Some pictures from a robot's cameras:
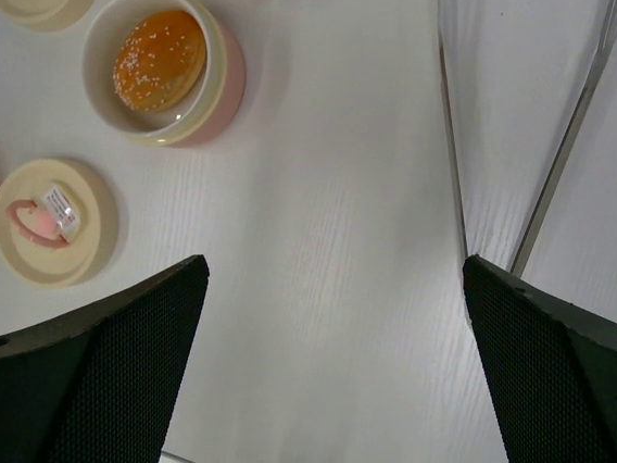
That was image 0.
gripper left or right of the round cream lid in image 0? Right.
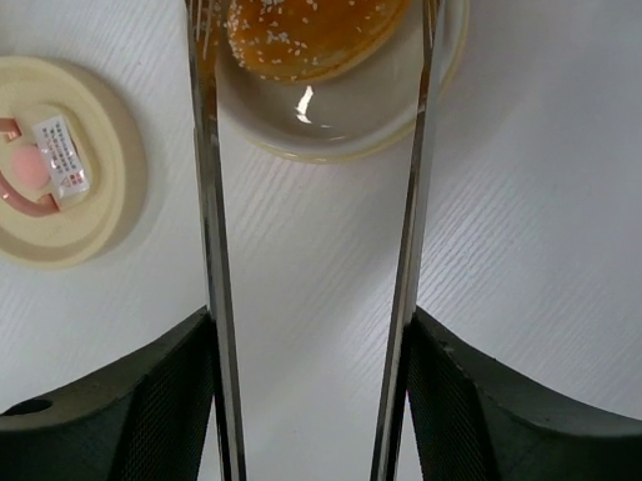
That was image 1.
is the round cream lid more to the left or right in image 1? Left.
